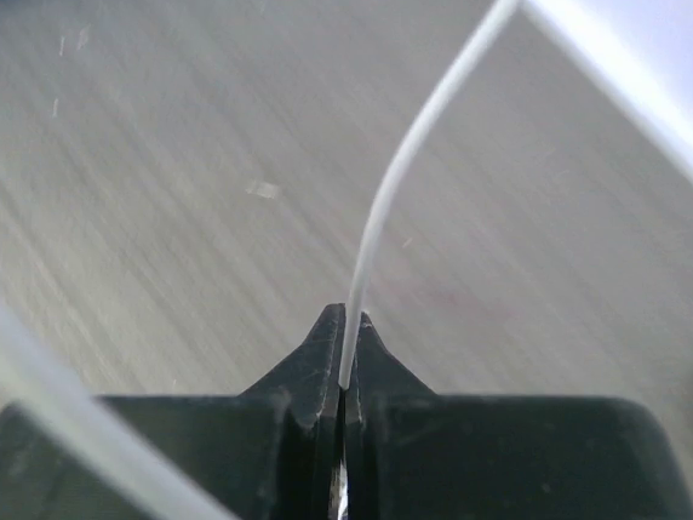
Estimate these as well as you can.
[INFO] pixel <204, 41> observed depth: 0.385 metres
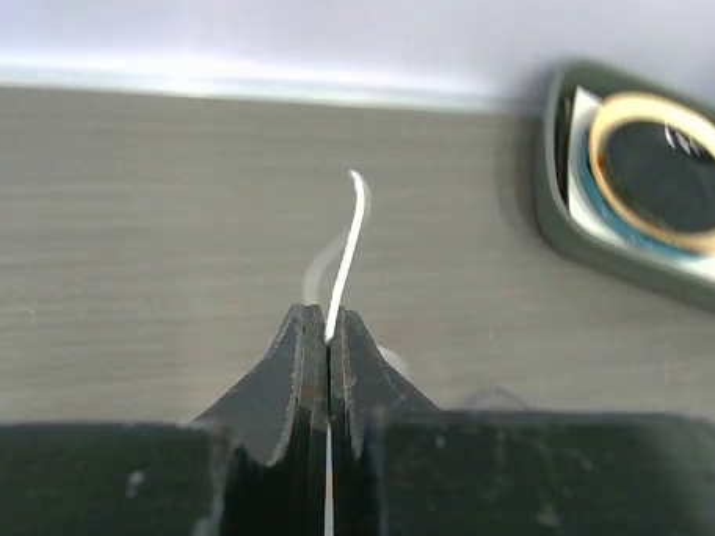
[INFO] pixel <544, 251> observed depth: 0.638 metres
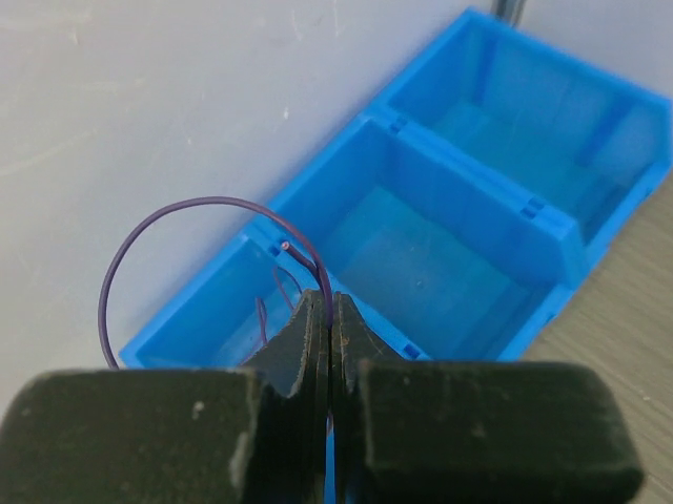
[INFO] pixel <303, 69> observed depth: 0.310 metres
